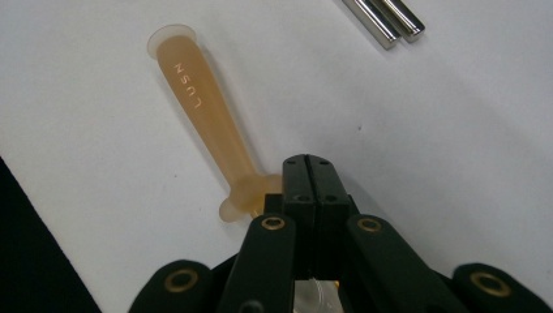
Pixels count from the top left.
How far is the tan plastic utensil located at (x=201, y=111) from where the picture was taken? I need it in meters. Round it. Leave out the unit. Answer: 0.11
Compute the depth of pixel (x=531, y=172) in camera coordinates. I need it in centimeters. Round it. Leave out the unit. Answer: 11
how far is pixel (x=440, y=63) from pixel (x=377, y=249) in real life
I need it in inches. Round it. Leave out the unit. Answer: 4
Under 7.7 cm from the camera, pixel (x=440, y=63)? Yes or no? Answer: no
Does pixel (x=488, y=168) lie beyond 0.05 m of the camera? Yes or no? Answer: yes
